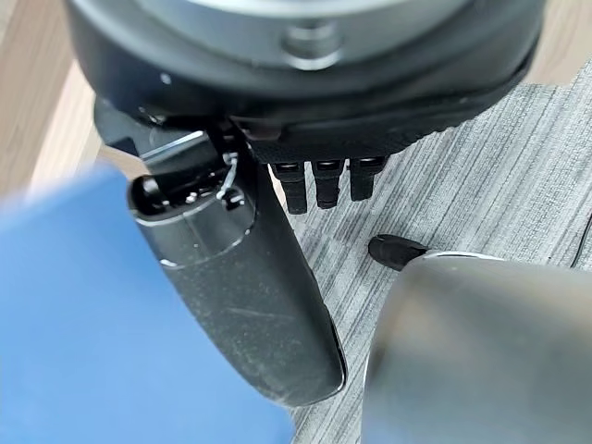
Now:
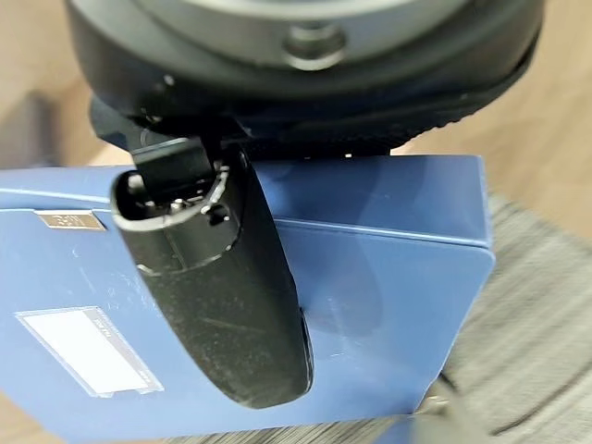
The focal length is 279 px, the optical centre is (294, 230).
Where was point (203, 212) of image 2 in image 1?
moved
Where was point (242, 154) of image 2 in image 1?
on the gripper
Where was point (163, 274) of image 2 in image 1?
on the gripper
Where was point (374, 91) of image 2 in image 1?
on the gripper
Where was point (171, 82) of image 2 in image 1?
on the gripper
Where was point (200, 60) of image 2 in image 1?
on the gripper
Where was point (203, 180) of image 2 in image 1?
on the gripper
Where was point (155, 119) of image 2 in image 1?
on the gripper
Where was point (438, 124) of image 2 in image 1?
on the gripper
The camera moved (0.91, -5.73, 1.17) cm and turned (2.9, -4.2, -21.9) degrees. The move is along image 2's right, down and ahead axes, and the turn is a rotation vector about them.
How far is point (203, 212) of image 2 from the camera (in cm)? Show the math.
Same point in image 1: it moved, so can't triangulate
Estimated depth: about 5.5 cm
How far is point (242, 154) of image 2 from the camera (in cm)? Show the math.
Same point in image 1: it moves with the camera, so can't triangulate
Estimated depth: about 6.5 cm
